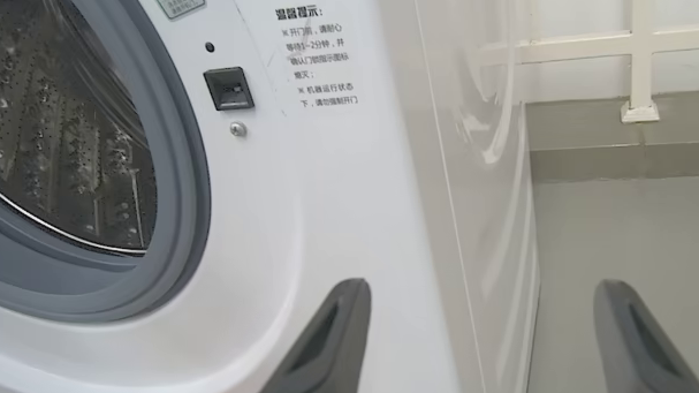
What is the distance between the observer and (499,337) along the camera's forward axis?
50.0 centimetres

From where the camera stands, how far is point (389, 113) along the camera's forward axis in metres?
0.29

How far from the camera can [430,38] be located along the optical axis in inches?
12.81

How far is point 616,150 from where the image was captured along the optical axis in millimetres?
1076

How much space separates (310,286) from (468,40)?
0.688 feet

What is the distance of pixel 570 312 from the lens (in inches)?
30.78

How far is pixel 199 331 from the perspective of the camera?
0.46 meters

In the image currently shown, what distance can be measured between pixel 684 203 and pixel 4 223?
39.56 inches

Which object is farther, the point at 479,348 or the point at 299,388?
the point at 479,348

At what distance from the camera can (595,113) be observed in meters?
1.24

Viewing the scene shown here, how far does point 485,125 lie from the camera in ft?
1.54

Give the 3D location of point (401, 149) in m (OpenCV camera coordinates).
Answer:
(0.026, -0.024, 0.296)

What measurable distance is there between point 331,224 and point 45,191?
532 mm

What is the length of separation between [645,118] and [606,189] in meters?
0.20

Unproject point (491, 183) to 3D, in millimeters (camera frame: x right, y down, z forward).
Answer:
(123, -12, 490)

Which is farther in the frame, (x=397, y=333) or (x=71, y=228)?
(x=71, y=228)

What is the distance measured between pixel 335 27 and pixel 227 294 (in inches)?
8.82

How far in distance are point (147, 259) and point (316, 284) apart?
13.6 cm

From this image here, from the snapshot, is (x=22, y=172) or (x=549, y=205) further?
(x=549, y=205)

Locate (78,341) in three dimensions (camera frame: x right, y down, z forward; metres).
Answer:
(-0.224, 0.123, 0.515)

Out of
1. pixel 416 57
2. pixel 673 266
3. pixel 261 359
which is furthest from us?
pixel 673 266

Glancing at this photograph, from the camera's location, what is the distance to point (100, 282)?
48.5 centimetres

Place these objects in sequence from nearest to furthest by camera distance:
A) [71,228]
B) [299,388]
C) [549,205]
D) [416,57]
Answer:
[299,388] → [416,57] → [71,228] → [549,205]
